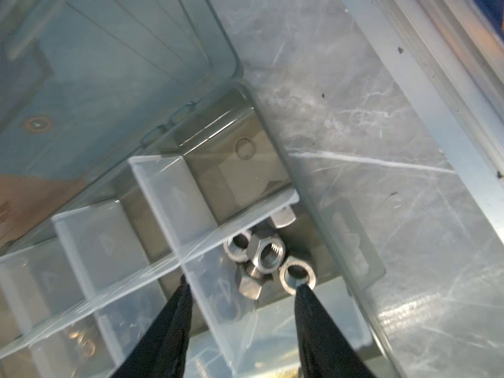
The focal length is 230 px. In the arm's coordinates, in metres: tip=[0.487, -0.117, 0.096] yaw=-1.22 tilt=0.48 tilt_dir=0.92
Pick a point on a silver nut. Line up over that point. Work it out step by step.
Silver nut: pixel (265, 252)
Going straight down, the gripper lands at: (270, 240)
Gap right in the picture ≈ -0.004 m
Gap up in the picture ≈ -0.008 m
Picture right, in the arm's axes = (cos(yaw), sin(yaw)) = (cos(-1.22), sin(-1.22)) = (0.344, -0.939)
Picture up, in the arm's axes = (-sin(yaw), cos(yaw)) = (0.939, 0.344)
Move = gap right * picture right + gap up * picture up = -0.004 * (0.344, -0.939) + (-0.008) * (0.939, 0.344) = (-0.009, 0.001) m
Target = tip + move = (0.487, -0.117) + (-0.009, 0.001) = (0.478, -0.116) m
Length of the move = sqrt((-0.009)^2 + 0.001^2) = 0.009 m
Lined up before moving (within 0.02 m)? 0.009 < 0.02, so yes
